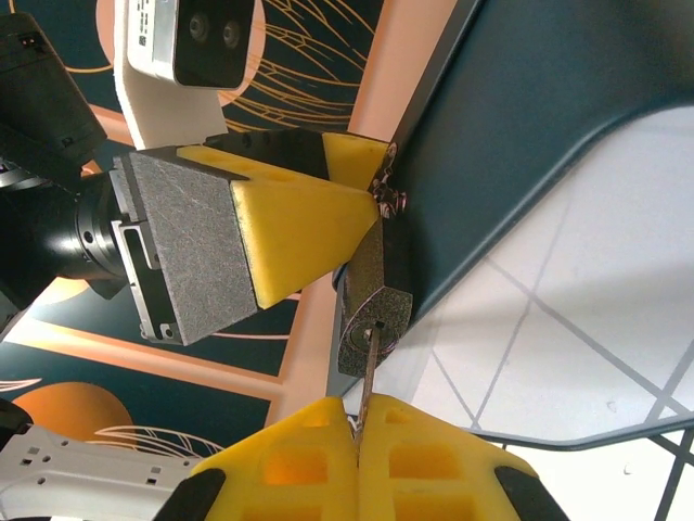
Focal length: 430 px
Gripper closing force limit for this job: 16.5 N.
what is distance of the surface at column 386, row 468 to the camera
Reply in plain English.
The surface at column 386, row 468 sits 0.066 metres from the camera.
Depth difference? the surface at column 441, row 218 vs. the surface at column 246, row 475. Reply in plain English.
Along the optical axis, the surface at column 441, row 218 lies beyond the surface at column 246, row 475 by 0.037 metres.
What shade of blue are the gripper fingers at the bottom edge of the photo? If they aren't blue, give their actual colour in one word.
Yellow
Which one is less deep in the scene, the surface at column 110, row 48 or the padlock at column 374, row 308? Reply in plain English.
Looking at the surface at column 110, row 48 and the padlock at column 374, row 308, what sits nearer the lens is the padlock at column 374, row 308.
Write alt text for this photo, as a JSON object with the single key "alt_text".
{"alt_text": "Two robot grippers with yellow fingers, one holding a dark lock-like block and the other a thin metal piece at its end, above a patterned surface."}
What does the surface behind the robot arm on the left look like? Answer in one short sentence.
It is dark green with peach bands, orange circles and thin curved lines.
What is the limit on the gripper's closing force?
16.5 N
